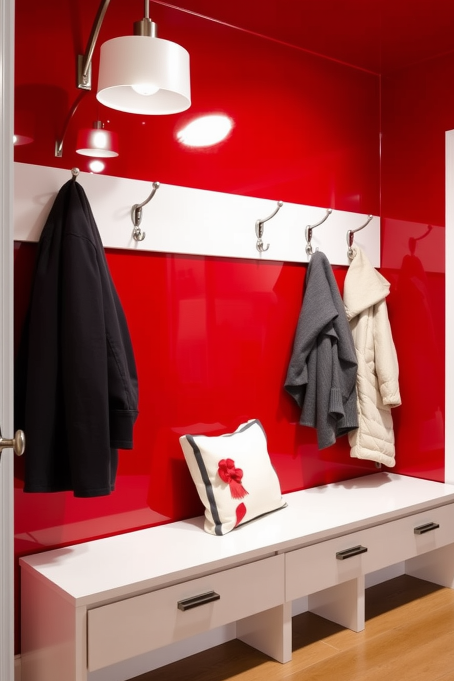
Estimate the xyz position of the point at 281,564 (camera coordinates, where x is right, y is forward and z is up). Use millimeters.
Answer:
(193, 2417, -788)

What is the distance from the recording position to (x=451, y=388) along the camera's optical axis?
3.21 m

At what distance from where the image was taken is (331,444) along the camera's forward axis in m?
3.04

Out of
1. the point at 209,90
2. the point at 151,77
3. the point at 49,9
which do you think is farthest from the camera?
the point at 209,90

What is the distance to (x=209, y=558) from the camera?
2.25 meters

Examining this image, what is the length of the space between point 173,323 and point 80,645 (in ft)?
3.92

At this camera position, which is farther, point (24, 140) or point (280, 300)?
point (280, 300)

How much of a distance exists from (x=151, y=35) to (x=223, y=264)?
3.33 ft

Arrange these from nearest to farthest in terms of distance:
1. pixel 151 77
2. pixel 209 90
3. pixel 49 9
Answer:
pixel 151 77 < pixel 49 9 < pixel 209 90

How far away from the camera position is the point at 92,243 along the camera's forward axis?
88.0 inches

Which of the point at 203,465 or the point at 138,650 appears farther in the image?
the point at 203,465

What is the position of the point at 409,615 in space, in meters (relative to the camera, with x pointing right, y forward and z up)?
(0.77, 2.88, -1.16)

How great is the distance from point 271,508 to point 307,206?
1.35 meters

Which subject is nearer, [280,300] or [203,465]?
[203,465]

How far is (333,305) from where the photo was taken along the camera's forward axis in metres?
3.05

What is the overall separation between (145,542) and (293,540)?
1.72ft

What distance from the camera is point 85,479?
82.9 inches

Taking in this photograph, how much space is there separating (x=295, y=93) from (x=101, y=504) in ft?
6.44

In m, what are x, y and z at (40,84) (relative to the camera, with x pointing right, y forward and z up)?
(-0.62, 2.34, 0.86)

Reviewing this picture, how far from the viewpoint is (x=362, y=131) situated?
3.43 m

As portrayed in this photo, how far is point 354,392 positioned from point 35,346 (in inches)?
61.9

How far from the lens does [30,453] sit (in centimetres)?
212

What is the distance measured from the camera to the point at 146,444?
8.53 ft
